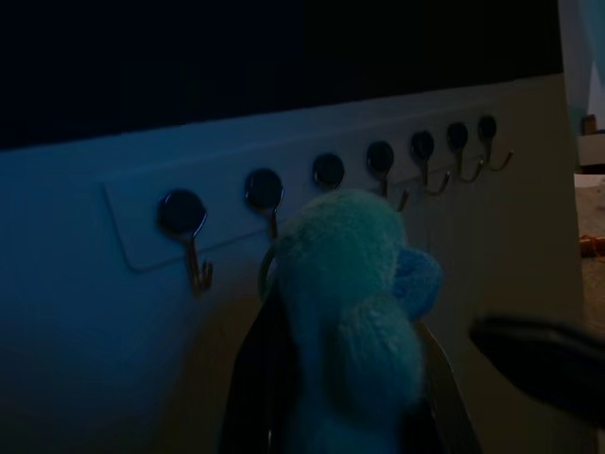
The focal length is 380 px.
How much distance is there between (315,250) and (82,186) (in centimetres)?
10.6

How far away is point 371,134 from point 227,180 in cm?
9.8

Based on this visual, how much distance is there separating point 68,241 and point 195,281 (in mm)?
50

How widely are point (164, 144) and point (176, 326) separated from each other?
76 millimetres

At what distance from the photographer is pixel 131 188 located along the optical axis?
148mm

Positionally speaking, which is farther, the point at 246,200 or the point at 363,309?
the point at 246,200

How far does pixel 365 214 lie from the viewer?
0.085 meters

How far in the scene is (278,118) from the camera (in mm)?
187

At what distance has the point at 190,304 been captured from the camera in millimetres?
161

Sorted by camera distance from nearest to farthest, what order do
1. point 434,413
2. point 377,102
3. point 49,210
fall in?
point 434,413
point 49,210
point 377,102

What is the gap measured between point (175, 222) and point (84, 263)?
3.6 centimetres

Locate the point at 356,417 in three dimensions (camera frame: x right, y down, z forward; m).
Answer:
(0.010, 0.033, 0.066)

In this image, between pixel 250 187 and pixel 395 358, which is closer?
pixel 395 358

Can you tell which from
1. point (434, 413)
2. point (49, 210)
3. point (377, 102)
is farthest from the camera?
point (377, 102)

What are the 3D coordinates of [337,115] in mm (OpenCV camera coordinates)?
(20, -62, 209)

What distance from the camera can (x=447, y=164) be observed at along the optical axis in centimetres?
26.4

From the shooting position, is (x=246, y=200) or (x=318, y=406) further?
(x=246, y=200)

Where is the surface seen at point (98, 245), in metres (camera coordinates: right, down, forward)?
(-0.077, 0.006, 0.142)

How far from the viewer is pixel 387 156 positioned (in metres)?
0.229

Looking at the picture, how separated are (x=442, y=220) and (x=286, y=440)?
22.4cm

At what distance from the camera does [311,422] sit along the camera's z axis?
0.069 meters

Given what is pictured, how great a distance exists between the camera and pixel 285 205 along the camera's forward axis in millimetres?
187

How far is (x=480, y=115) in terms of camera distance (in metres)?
0.284
